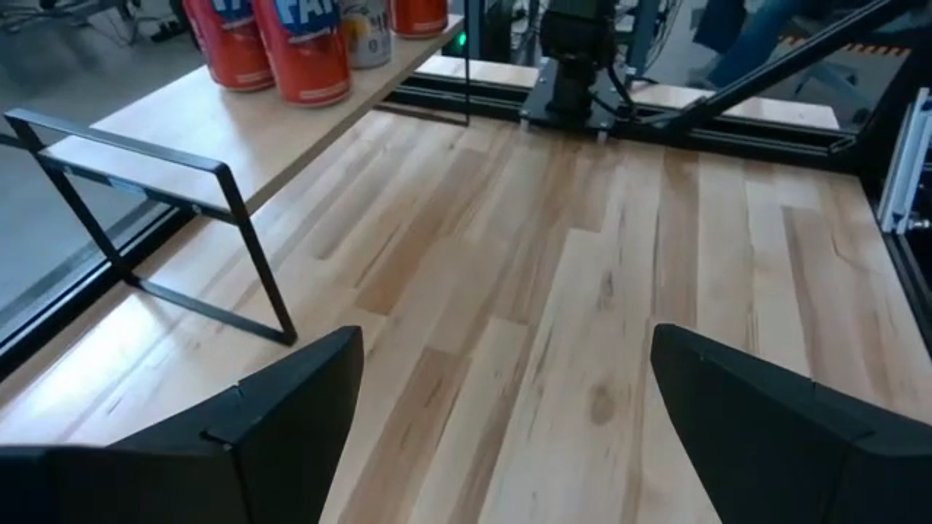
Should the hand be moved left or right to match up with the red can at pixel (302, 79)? left
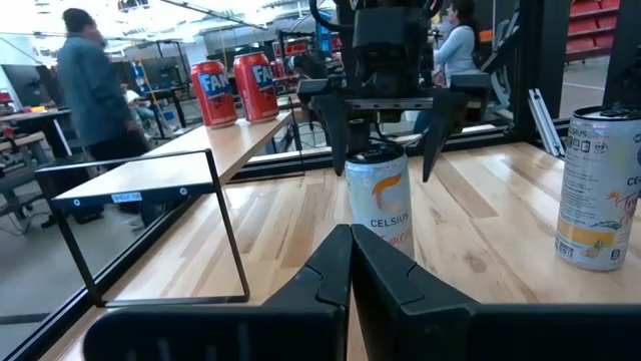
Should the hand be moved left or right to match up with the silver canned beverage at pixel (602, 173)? right
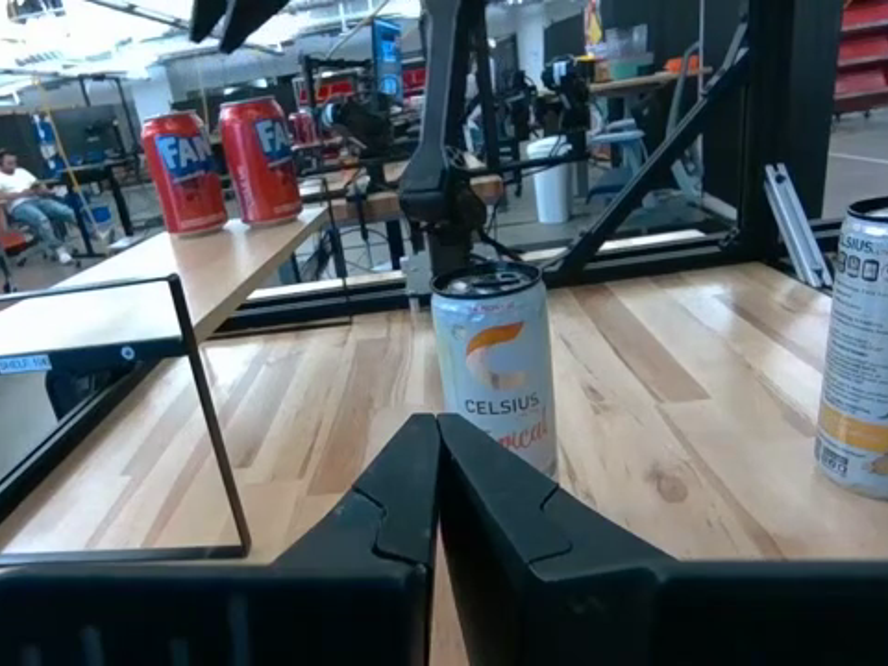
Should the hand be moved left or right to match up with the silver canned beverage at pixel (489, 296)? right
